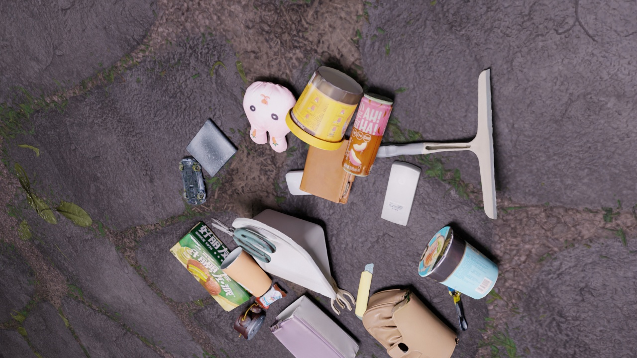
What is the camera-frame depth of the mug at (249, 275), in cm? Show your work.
Opposite edges: (227, 255), (268, 290)
Real size across the view ≈ 13.7 cm
Size in the image = √((268 − 227)² + (290 − 255)²) = 54 px
Focal length ≈ 460 px
Distance = focal length × real size / size in the image = 460 × 13.7 / 54 = 116.7 cm
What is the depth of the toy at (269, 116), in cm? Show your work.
Opposite edges: (276, 84), (276, 152)
Real size across the view ≈ 14.0 cm
Size in the image = 152 − 84 = 68 px
Distance = focal length × real size / size in the image = 460 × 14.0 / 68 = 94.7 cm
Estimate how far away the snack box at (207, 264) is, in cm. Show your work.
Opposite edges: (185, 235), (246, 301)
Real size across the view ≈ 24.3 cm
Size in the image = √((246 − 185)² + (301 − 235)²) = 90 px
Distance = focal length × real size / size in the image = 460 × 24.3 / 90 = 124.2 cm
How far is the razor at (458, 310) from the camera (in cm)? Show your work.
Opposite edges: (451, 288), (465, 330)
Real size across the view ≈ 9.5 cm
Size in the image = √((465 − 451)² + (330 − 288)²) = 44 px
Distance = focal length × real size / size in the image = 460 × 9.5 / 44 = 99.3 cm
